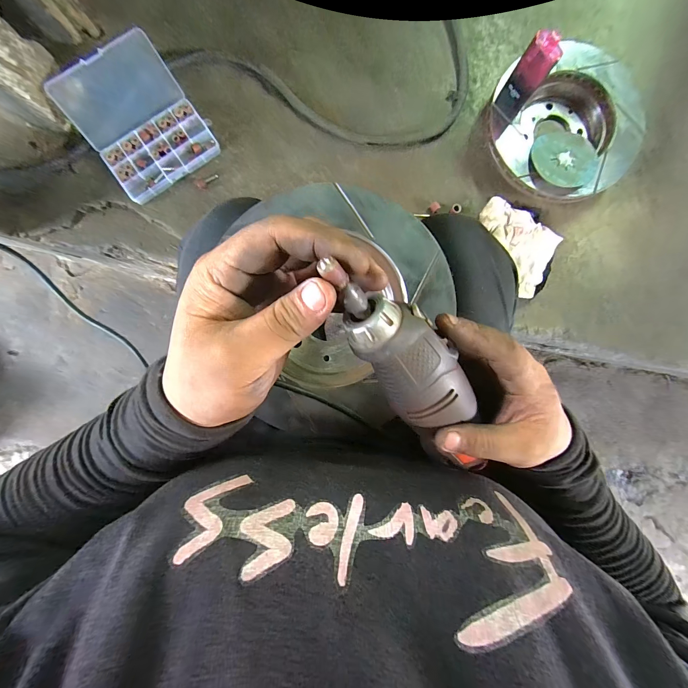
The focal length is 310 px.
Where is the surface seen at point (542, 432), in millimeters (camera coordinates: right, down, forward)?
(121, 54, 189)

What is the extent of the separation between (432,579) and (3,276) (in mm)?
1044

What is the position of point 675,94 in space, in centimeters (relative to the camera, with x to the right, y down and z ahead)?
(64.2, -48.3, 60.0)

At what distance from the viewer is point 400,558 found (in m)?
0.148

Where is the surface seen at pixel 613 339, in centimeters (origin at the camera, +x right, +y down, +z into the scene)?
(48.8, -0.8, 56.1)

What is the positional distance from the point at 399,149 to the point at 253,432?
1.742 feet

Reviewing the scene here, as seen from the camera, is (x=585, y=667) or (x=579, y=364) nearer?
(x=585, y=667)

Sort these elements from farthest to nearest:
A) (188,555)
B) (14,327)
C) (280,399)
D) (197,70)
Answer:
(14,327), (197,70), (280,399), (188,555)

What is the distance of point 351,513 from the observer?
0.534 feet

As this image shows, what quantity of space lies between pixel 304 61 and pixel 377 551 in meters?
0.733

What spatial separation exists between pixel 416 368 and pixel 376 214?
0.723 ft

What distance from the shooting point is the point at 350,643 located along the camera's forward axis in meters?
0.122

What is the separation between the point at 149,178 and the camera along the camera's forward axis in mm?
519

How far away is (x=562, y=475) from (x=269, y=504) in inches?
8.05

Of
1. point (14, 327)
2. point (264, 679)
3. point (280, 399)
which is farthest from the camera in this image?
point (14, 327)

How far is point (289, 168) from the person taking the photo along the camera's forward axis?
546 mm

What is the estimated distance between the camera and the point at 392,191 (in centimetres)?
55.8

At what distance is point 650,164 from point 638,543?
0.648 metres

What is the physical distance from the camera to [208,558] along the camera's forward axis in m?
0.133

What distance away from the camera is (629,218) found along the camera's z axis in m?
0.558

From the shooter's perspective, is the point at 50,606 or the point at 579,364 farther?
the point at 579,364

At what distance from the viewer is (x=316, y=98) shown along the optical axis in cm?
54.9

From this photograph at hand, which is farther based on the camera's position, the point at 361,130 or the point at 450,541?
the point at 361,130
